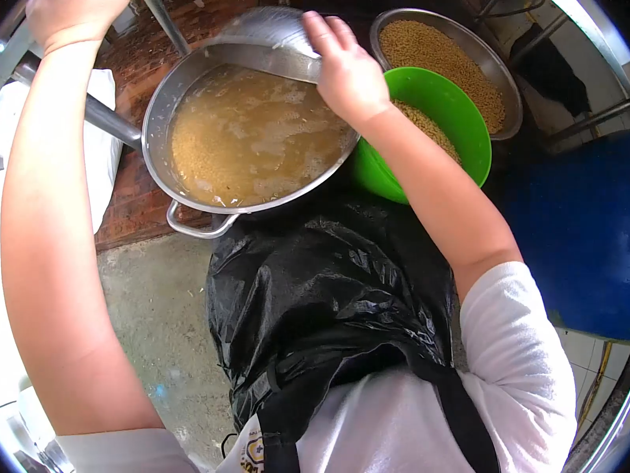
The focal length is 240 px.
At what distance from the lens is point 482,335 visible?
19.3 cm

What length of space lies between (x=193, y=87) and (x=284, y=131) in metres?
0.261

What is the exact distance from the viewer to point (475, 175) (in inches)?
17.17

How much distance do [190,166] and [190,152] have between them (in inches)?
1.24

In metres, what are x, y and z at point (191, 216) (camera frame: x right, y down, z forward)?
(-0.381, -0.062, 0.682)

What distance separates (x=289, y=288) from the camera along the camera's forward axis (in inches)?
15.75

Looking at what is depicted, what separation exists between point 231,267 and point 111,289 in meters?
0.810

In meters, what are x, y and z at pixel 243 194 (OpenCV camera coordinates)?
(-0.131, -0.077, 0.426)

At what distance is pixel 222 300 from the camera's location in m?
0.467

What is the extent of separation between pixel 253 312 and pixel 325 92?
0.384 m

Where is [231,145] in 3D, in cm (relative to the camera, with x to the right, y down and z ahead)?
(-16.2, -17.8, 43.3)

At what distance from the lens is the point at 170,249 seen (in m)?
0.790

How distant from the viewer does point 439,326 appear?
16.30 inches

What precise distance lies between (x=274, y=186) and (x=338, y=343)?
0.933ft

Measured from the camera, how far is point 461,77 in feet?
2.134

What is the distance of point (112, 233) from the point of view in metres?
0.650

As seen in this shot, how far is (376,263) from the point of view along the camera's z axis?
449mm

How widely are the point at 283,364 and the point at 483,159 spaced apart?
547mm
